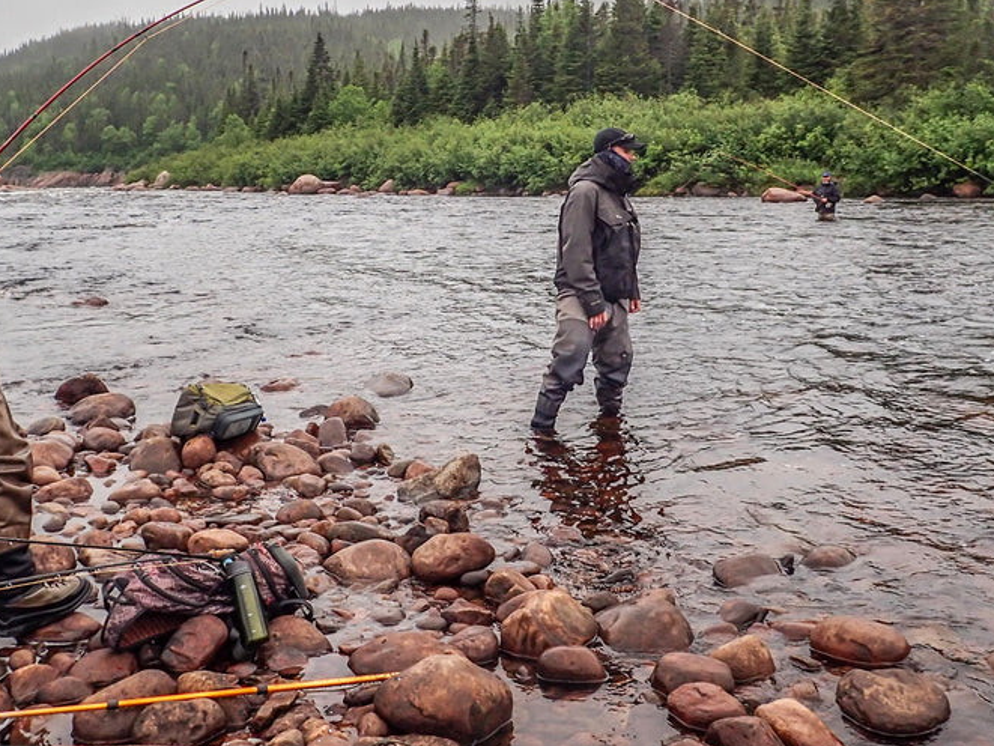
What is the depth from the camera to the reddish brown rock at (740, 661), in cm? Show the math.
Edge pixels: (710, 654), (775, 669)
Actual size across the line of sight ≈ 30.3 cm
Size in pixels = √((775 - 710)² + (669 - 654)²) = 67 px
Focal length ≈ 840 px
Distance from the camera = focal length · actual size / size in pixels = 840 · 30.3 / 67 = 379.9 cm
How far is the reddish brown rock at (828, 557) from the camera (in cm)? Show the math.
Edge pixels: (803, 557), (855, 557)
Actual size across the line of sight ≈ 30.4 cm
Size in pixels = 855 - 803 = 52 px
Distance from the camera = focal length · actual size / size in pixels = 840 · 30.4 / 52 = 491.1 cm
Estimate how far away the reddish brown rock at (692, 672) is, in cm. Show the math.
Edge pixels: (650, 678), (732, 673)
Actual size across the line of sight ≈ 36.1 cm
Size in pixels = √((732 - 650)² + (678 - 673)²) = 82 px
Distance from the camera = focal length · actual size / size in pixels = 840 · 36.1 / 82 = 369.8 cm
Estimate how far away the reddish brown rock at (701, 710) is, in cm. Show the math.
Edge pixels: (666, 707), (744, 707)
Actual size across the line of sight ≈ 32.7 cm
Size in pixels = 744 - 666 = 78 px
Distance from the camera = focal length · actual size / size in pixels = 840 · 32.7 / 78 = 352.2 cm
